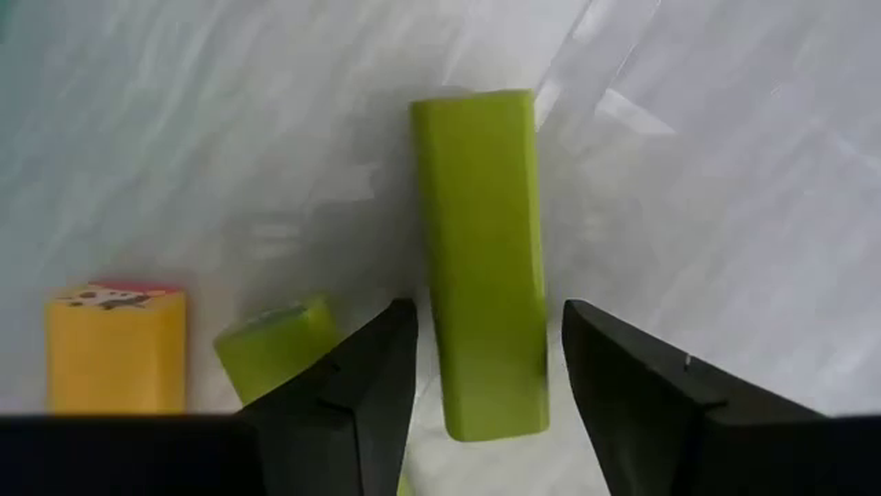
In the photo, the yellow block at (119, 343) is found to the left of the gripper.
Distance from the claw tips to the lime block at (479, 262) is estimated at 2.1 centimeters.
